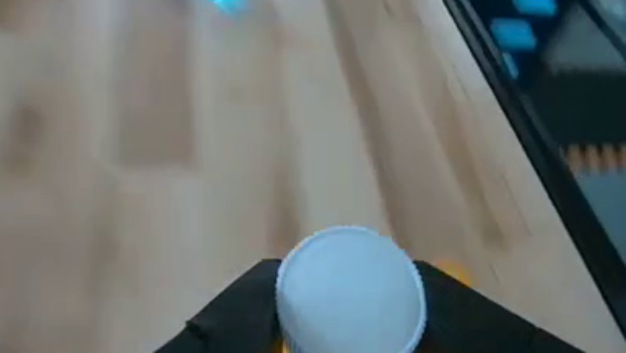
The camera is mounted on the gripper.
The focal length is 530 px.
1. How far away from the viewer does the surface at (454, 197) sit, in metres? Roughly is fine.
0.27
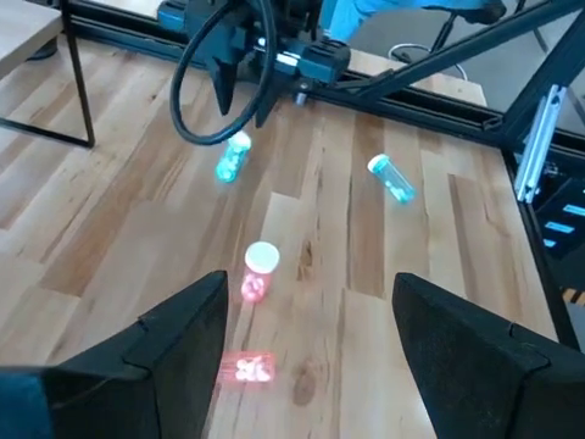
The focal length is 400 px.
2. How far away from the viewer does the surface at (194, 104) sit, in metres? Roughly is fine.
0.51
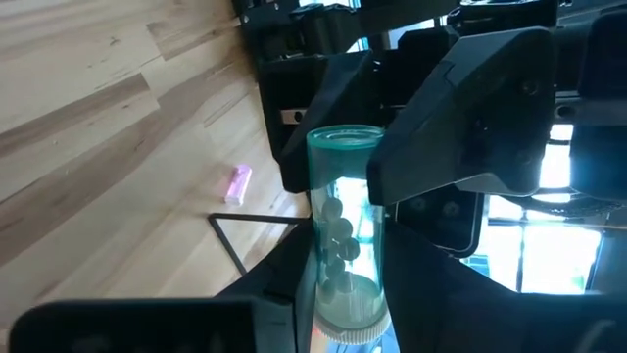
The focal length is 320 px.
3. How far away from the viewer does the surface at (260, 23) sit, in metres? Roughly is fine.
0.52
